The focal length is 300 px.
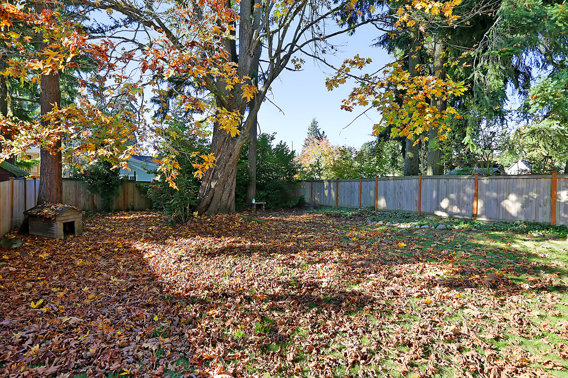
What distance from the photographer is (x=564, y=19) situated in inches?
285

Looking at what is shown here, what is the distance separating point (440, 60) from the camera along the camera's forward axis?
1181cm

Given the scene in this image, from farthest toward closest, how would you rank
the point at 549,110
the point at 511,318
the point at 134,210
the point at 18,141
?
the point at 134,210 > the point at 549,110 > the point at 18,141 > the point at 511,318

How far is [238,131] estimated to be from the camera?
5469 mm

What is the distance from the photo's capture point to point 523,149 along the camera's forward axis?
12.4 meters

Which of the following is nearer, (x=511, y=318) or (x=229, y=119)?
(x=511, y=318)

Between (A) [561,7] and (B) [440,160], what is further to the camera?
(B) [440,160]

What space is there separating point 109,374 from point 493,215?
9463mm

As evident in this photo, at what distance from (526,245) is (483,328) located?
4.06 metres

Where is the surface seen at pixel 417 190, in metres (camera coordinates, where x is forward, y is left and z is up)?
(10.51, -4.74, -0.07)

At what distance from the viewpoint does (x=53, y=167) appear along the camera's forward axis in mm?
7715

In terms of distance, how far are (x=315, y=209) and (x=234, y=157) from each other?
6.77m

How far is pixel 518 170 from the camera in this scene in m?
27.0

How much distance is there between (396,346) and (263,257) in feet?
9.52

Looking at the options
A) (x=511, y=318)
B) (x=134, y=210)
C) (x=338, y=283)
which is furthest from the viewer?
(x=134, y=210)

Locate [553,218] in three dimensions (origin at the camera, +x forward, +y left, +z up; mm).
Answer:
(7137, -6467, -713)

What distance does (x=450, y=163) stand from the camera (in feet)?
66.9

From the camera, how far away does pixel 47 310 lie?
3148mm

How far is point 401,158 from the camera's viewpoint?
82.5 ft

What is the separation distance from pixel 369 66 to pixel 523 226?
217 inches

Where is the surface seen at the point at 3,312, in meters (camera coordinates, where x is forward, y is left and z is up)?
(3.07, 2.90, -1.27)

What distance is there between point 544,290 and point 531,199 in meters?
5.18

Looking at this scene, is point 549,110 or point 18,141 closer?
point 18,141
